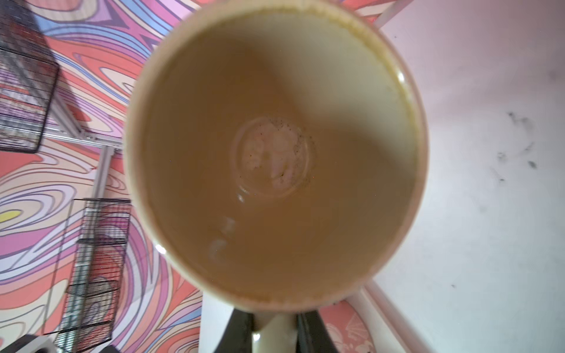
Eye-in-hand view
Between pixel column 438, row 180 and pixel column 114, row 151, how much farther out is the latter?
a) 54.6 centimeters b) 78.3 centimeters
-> a
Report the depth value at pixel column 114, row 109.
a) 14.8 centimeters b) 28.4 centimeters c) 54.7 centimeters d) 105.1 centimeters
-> c
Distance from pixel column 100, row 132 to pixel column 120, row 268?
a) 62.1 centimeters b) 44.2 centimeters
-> b
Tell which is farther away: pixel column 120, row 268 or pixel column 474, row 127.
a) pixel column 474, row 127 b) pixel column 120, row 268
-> b
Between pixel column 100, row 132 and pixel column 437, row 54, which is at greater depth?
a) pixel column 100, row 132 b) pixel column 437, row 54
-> a
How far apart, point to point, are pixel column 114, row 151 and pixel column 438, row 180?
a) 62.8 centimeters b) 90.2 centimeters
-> b
